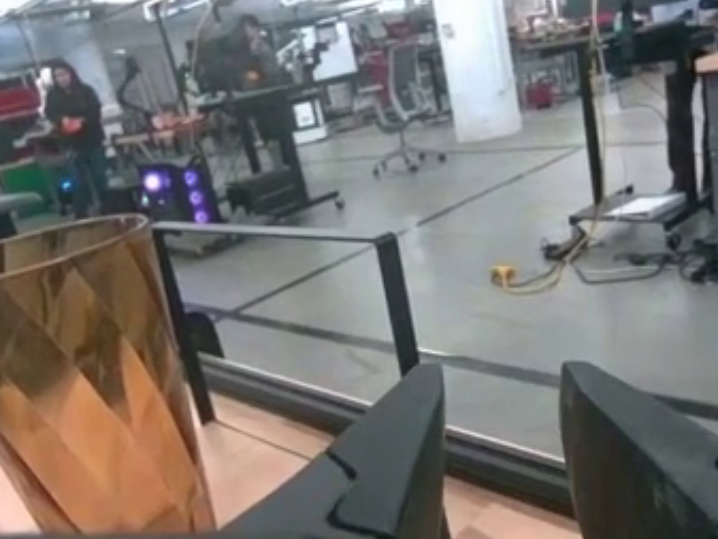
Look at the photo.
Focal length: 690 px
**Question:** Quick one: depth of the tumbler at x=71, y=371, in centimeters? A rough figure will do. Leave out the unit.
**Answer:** 28

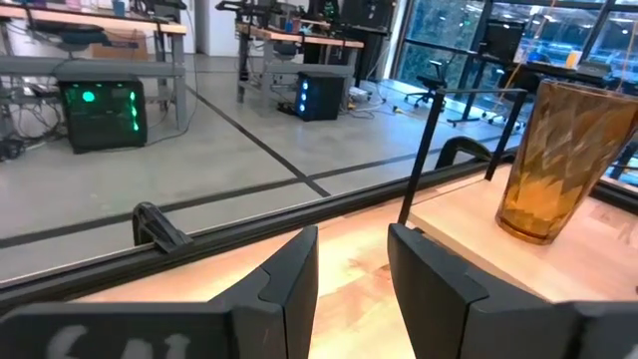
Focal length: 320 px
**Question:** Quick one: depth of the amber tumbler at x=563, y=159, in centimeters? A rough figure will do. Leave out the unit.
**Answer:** 30

